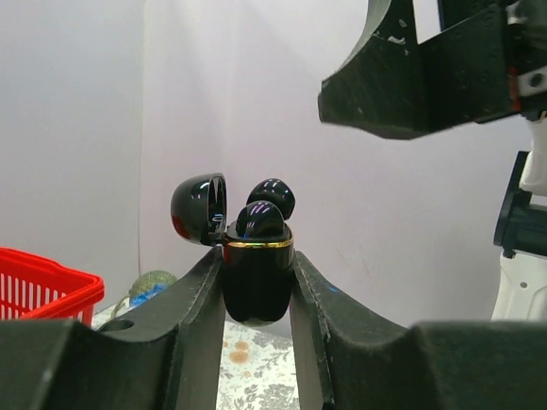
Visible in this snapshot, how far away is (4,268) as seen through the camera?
531 millimetres

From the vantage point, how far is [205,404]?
3.36 inches

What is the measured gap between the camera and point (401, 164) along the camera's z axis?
0.718 metres

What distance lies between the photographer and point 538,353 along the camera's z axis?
0.109ft

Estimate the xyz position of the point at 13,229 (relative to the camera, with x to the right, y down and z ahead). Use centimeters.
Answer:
(-48.4, 4.5, 66.5)

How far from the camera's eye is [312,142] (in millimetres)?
773

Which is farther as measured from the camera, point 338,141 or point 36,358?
point 338,141

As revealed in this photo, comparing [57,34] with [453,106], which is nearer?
[453,106]

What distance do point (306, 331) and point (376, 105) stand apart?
127 millimetres

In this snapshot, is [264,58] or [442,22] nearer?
[442,22]

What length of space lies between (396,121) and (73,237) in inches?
31.20

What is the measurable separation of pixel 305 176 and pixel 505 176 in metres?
0.365

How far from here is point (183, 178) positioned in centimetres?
90.4

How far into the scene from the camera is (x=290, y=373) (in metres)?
0.704

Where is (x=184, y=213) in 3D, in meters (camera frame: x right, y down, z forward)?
(-0.026, 0.003, 0.109)

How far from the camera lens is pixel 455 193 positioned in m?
0.692

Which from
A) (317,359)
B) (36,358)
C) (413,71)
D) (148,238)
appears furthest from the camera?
(148,238)

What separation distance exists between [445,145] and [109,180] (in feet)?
2.381

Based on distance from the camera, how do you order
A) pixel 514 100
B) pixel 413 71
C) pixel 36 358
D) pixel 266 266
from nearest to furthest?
pixel 36 358 → pixel 266 266 → pixel 514 100 → pixel 413 71

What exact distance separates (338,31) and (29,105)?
23.33 inches

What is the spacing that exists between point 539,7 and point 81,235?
86.0 centimetres

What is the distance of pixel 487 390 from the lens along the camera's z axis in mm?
31

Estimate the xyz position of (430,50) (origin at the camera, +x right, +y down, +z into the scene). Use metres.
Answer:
(0.084, -0.083, 0.201)
